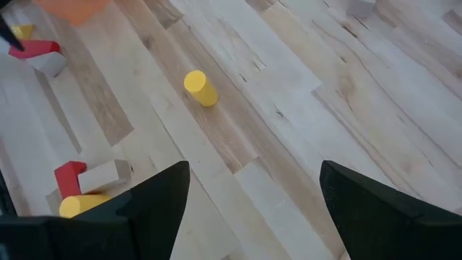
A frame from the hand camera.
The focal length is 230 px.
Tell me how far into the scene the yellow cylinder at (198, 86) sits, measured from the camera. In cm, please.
29.1 cm.
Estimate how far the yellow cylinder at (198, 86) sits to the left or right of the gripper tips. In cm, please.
Left by 5.5 cm.
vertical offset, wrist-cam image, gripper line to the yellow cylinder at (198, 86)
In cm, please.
Up by 0.7 cm.
